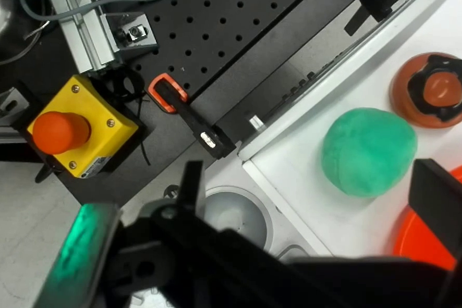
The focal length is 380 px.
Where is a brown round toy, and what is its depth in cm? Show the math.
Position in the image: (434, 91)
Endpoints: (434, 52), (434, 127)
Size in pixels = 127 − 52 = 75 px
Real size ≈ 5.6 cm
Depth = focal length × real size ÷ size in pixels = 380 × 5.6 ÷ 75 = 28.4 cm
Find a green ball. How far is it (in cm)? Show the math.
Position in the image: (369, 147)
Endpoints: (346, 193), (386, 112)
Size in pixels = √((386 − 346)² + (193 − 112)²) = 90 px
Real size ≈ 6.3 cm
Depth = focal length × real size ÷ size in pixels = 380 × 6.3 ÷ 90 = 26.6 cm
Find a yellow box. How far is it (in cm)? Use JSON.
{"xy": [77, 99], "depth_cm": 37.1}
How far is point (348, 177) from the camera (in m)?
0.26
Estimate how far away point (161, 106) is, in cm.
41.1
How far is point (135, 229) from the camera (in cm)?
11.5
